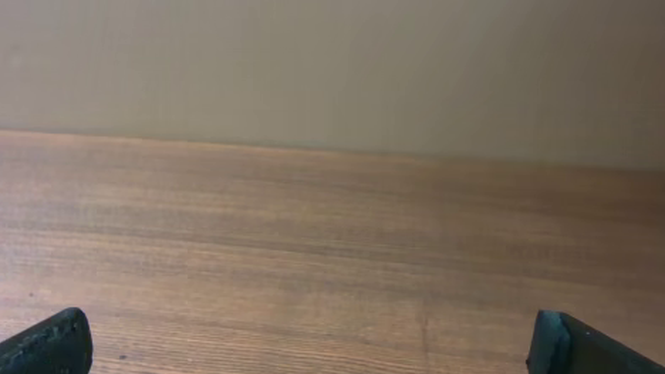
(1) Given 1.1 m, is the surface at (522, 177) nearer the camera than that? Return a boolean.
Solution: True
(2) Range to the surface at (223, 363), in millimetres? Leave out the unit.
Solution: 315
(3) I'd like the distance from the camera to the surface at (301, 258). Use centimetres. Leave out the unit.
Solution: 42.2
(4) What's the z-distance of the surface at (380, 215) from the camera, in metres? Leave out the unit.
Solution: 0.491
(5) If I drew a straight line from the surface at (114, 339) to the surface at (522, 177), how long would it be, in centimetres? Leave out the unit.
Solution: 49.1
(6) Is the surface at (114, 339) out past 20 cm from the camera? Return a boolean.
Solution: True
